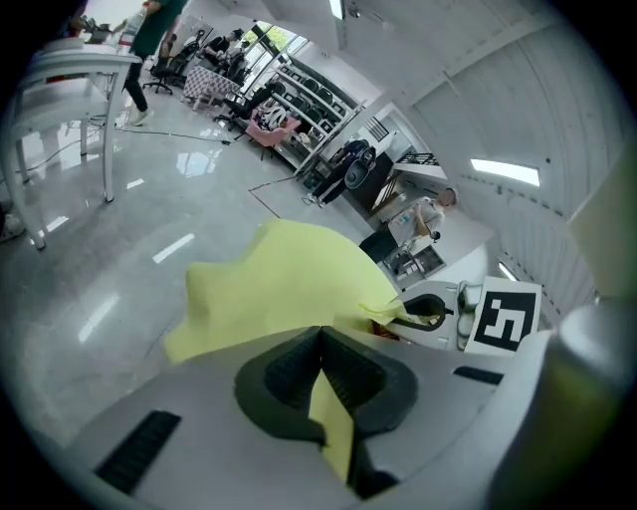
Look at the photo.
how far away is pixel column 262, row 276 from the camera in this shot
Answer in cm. 16.7 centimeters.
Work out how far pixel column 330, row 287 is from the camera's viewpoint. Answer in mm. 246 millimeters.
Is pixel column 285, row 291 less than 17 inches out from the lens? Yes.
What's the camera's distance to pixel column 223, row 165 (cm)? 139.0 centimeters.
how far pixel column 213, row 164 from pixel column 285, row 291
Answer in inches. 72.5 inches.
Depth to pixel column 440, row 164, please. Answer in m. 2.594 meters.
